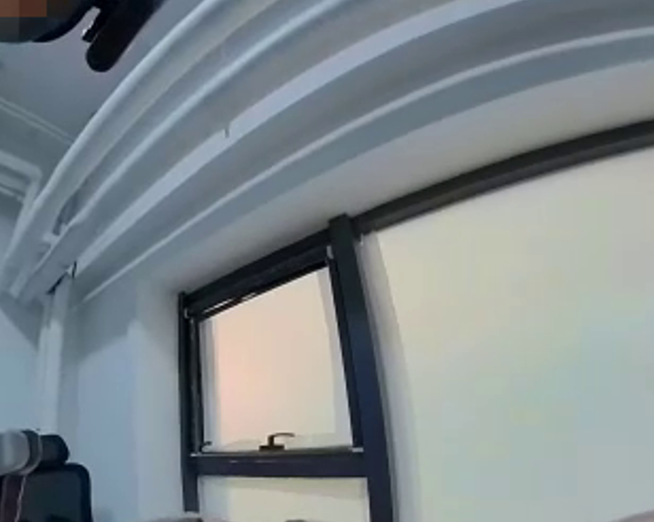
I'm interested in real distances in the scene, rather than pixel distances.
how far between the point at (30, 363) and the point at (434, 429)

Somewhere around 2.36 m.

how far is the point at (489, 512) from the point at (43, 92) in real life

Somewhere around 3.29 m.

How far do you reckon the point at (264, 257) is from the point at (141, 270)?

Around 0.63 m, point to point.

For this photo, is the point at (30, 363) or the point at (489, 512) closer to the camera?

The point at (489, 512) is in front.

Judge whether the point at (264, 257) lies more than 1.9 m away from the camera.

No

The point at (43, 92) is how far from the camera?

Its depth is about 1.71 m.

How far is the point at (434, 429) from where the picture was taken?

Depth: 0.95 m.

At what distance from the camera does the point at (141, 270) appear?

I'd estimate 1.44 m.

